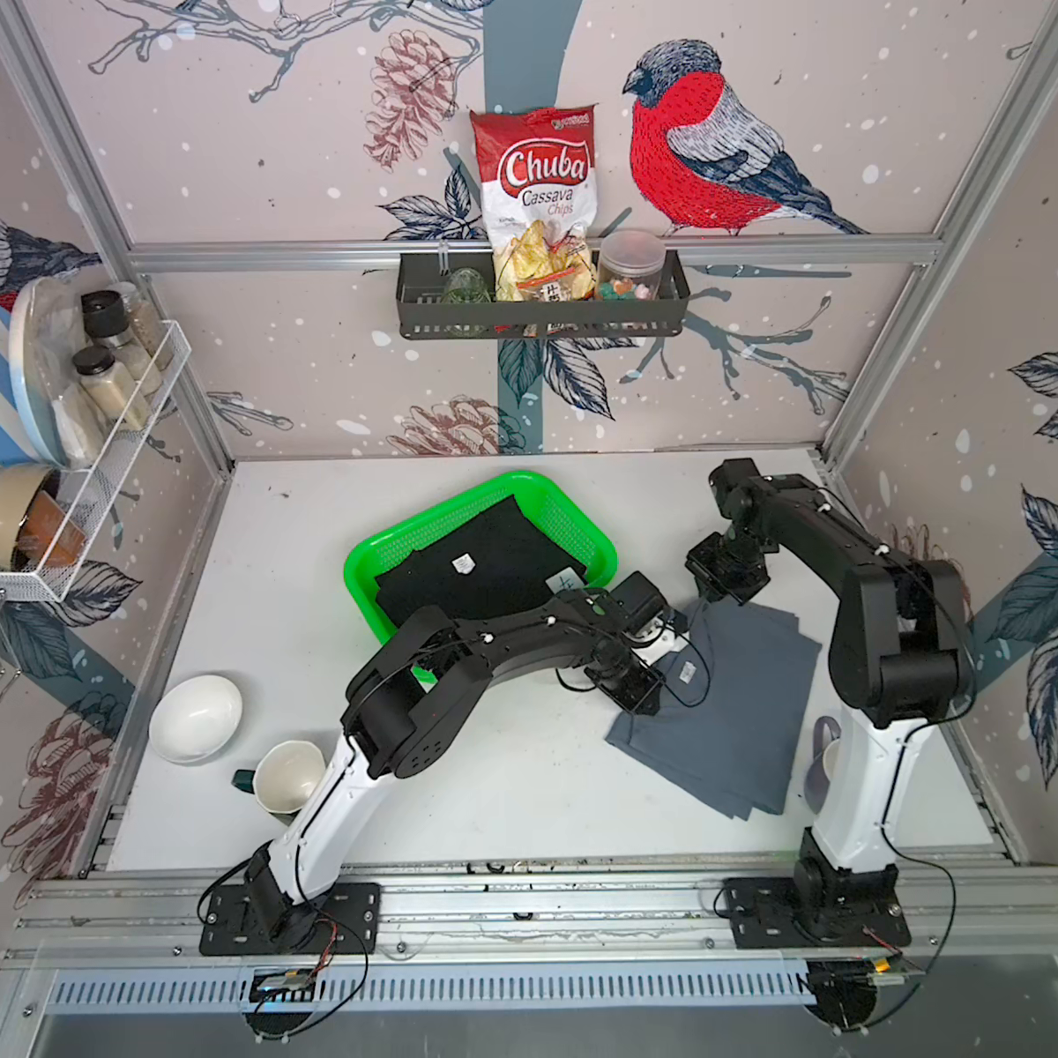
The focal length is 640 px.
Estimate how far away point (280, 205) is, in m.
0.92
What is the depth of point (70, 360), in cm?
76.1
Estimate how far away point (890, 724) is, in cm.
56.3
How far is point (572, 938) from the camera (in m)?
0.74
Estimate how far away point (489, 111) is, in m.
0.84
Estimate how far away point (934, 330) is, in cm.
101.2
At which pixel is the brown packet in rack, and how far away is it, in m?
(55, 539), 0.656 m
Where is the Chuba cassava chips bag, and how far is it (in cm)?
(540, 186), 80.7 cm
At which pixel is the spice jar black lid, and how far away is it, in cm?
(105, 311), 79.9 cm
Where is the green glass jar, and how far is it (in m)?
(467, 283), 0.913 m
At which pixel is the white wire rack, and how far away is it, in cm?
(142, 398), 82.4 cm
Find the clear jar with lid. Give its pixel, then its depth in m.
(634, 260), 0.829 m
